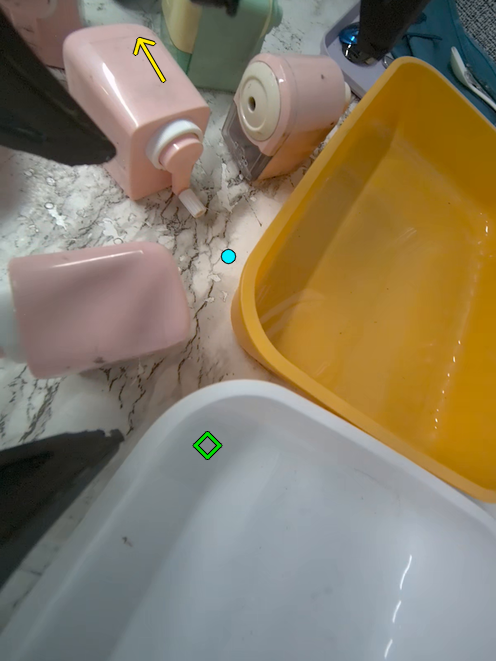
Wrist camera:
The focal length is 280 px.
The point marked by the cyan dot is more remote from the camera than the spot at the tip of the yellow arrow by 8.9 cm.
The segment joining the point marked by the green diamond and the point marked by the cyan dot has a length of 14.5 cm.
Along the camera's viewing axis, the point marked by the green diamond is 20.9 cm out.
